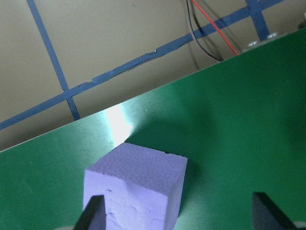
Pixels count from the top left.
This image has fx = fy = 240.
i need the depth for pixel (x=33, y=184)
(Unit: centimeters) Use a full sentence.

In this image, the depth of pixel (x=33, y=184) is roughly 27 centimeters.

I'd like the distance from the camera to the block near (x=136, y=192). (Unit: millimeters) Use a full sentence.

The camera sees the block near (x=136, y=192) at a depth of 166 millimeters.

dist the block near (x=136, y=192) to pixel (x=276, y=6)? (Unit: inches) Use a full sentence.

Taking depth into account, the block near (x=136, y=192) and pixel (x=276, y=6) are 8 inches apart.

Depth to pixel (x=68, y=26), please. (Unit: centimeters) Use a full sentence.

From the viewpoint of this photo, pixel (x=68, y=26) is 30 centimeters away.

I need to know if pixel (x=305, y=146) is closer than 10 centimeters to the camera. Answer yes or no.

No.

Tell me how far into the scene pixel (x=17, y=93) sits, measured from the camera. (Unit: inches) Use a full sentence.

The camera is separated from pixel (x=17, y=93) by 13 inches.

